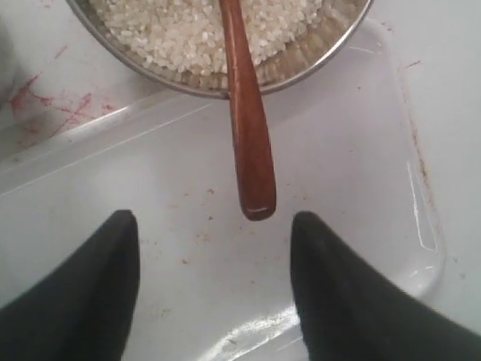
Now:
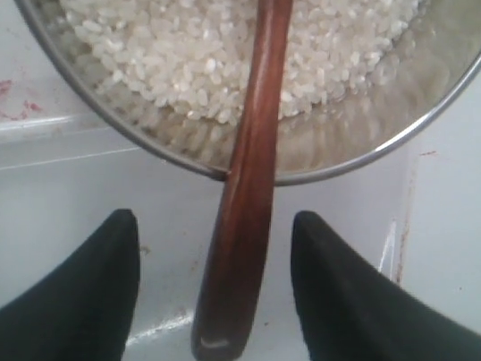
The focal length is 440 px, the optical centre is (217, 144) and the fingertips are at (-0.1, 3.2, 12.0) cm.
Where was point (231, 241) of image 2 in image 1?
[242, 131]
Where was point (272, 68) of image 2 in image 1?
[234, 20]
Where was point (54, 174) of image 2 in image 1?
[133, 147]
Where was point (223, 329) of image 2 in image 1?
[257, 198]
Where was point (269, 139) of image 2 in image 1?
[246, 63]
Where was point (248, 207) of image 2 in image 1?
[246, 108]
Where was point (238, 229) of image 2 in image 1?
[244, 122]
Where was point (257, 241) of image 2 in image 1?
[259, 127]
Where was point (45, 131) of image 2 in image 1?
[119, 118]
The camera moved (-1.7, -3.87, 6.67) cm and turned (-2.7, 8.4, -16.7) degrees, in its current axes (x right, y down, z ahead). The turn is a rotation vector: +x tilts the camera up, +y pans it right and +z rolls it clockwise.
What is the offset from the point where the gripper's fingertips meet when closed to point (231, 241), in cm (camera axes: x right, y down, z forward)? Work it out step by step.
Match in image 1: (242, 131)
Lens distortion: small
Without the rotation = (242, 131) rotated by (2.7, -8.4, 16.7) degrees = (184, 109)
Disparity in y = 109 − 241 = -132 px
Pixels from centre = 109 − 144 = -35 px
Depth = (focal length × move down − pixels from centre × move ahead) ÷ disparity = (440 × (-3.87) − (-35) × 6.67) ÷ (-132) = (-1702.8 − (-233.45)) ÷ (-132) = -1469.35 ÷ (-132) = 11.1 cm
Right of the camera = (x − centre x) × depth ÷ focal length = (231 − 217) × 11.1 ÷ 440 = 0.4 cm
Down from the camera = (y − centre y) × depth ÷ focal length = (241 − 144) × 11.1 ÷ 440 = 2.4 cm
Offset = (right, down, depth) − fingertips = (0.4, 2.4, 11.1) − (-0.1, 3.2, 12.0) = (0.5, -0.8, -0.9) cm
Between the fingers? maybe
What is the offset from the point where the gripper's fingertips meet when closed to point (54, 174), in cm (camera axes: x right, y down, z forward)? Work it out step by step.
Match in image 1: (133, 147)
Lens distortion: small
Without the rotation = (133, 147) rotated by (2.7, -8.4, 16.7) degrees = (70, 91)
Disparity in y = 91 − 174 = -83 px
Pixels from centre = 91 − 144 = -53 px
Depth = (focal length × move down − pixels from centre × move ahead) ÷ disparity = (440 × (-3.87) − (-53) × 6.67) ÷ (-83) = (-1702.8 − (-353.51)) ÷ (-83) = -1349.29 ÷ (-83) = 16.3 cm
Right of the camera = (x − centre x) × depth ÷ focal length = (54 − 217) × 16.3 ÷ 440 = -6.0 cm
Down from the camera = (y − centre y) × depth ÷ focal length = (174 − 144) × 16.3 ÷ 440 = 1.1 cm
Offset = (right, down, depth) − fingertips = (-6.0, 1.1, 16.3) − (-0.1, 3.2, 12.0) = (-5.9, -2.1, 4.3) cm
Between the fingers? no
